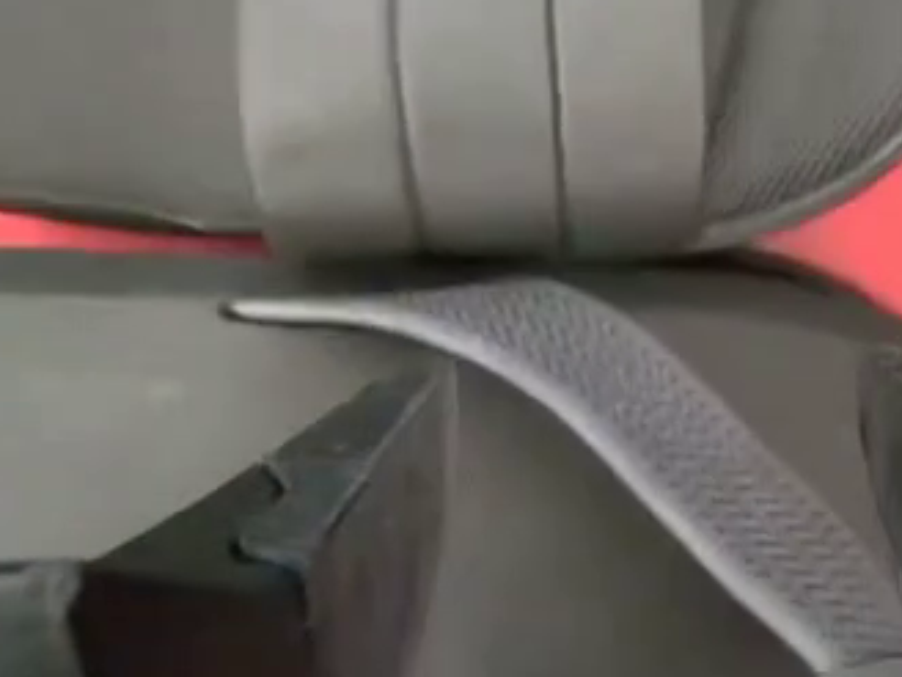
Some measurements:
[request] Up or down, in the image from the gripper's camera, to point the fingers at the thong sandal near x=625, y=419?
[1] down [2] up
[reply] [1]
[request] Please report the distance between the lens and the thong sandal near x=625, y=419.
[1] 4 in [2] 5 in [3] 11 in [4] 8 in
[reply] [2]
